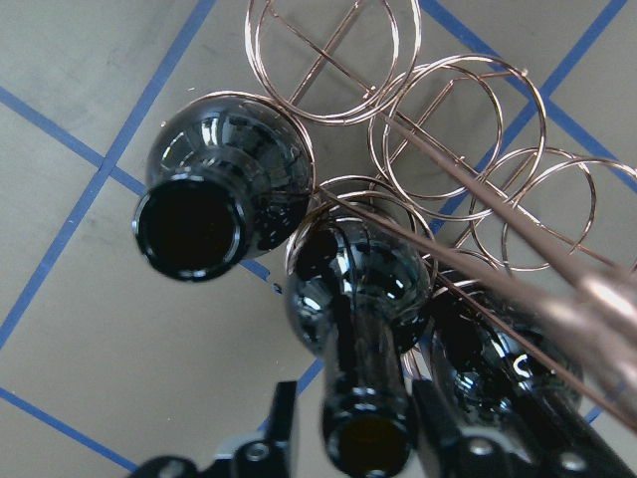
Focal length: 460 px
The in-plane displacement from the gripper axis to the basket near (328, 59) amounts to 1 cm left and 17 cm up.
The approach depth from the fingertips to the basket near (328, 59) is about 19 cm.
